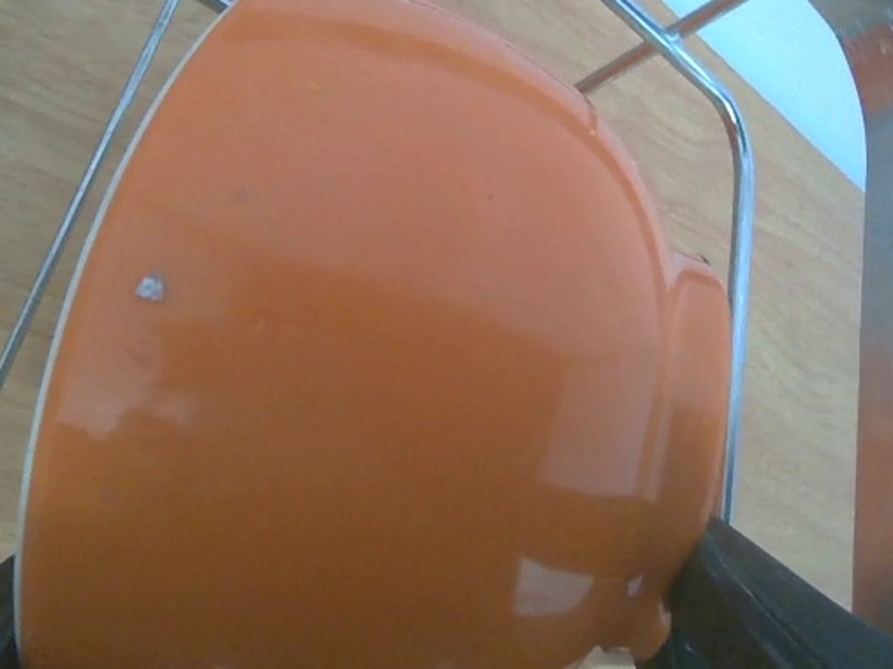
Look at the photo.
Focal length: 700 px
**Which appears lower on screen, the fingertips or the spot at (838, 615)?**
the spot at (838, 615)

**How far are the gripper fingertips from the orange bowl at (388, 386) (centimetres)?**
3.9 centimetres

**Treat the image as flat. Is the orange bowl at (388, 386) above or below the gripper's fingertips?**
above

